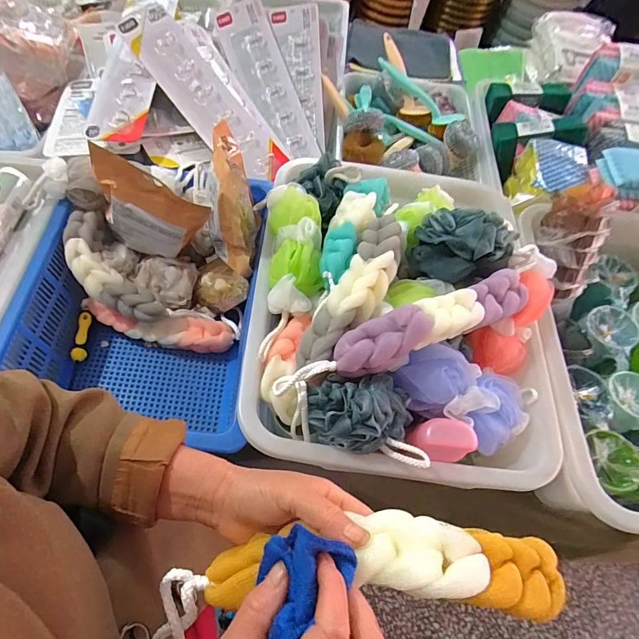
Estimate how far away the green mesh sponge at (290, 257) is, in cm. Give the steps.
Endpoints: (290, 183), (295, 311)
Actual size ≈ 18.0 cm
Apparent size = sqrt((295 - 290)^2 + (311 - 183)^2) = 128 px
Focal length ≈ 390 px
Depth = focal length * actual size / apparent size = 390 * 18.0 / 128 = 54.8 cm
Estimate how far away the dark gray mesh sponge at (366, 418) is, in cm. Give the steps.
Endpoints: (308, 418), (412, 418)
Actual size ≈ 12.6 cm
Apparent size = 412 - 308 = 104 px
Depth = focal length * actual size / apparent size = 390 * 12.6 / 104 = 47.2 cm
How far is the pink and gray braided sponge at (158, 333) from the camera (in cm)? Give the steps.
Endpoints: (83, 306), (235, 333)
Actual size ≈ 26.4 cm
Apparent size = sqrt((235 - 83)^2 + (333 - 306)^2) = 154 px
Depth = focal length * actual size / apparent size = 390 * 26.4 / 154 = 66.9 cm
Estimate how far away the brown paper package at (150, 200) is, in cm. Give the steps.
Endpoints: (88, 147), (209, 217)
Actual size ≈ 22.2 cm
Apparent size = sqrt((209 - 88)^2 + (217 - 147)^2) = 140 px
Depth = focal length * actual size / apparent size = 390 * 22.2 / 140 = 61.8 cm
